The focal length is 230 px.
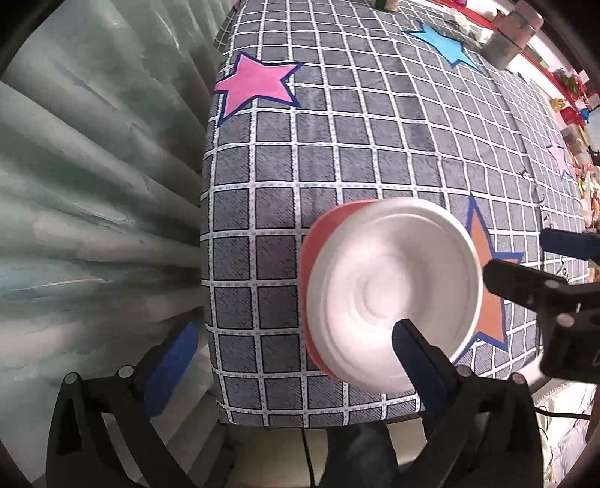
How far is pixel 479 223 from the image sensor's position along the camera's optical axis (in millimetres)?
201

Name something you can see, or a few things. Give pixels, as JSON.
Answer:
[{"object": "white plate", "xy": [394, 293]}, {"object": "metal tin", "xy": [514, 33]}, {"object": "pink bowl", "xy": [311, 255]}, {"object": "pale green curtain", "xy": [93, 187]}]

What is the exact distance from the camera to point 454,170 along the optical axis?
0.671 feet

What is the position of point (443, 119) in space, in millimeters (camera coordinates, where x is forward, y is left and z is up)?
(210, -180, 162)

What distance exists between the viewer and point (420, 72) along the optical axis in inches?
8.53

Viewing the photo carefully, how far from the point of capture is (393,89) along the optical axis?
21.0cm

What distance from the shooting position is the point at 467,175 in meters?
0.204

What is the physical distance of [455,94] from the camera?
0.696 feet

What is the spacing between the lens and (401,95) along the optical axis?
0.686 ft

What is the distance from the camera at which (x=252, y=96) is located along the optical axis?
206 millimetres
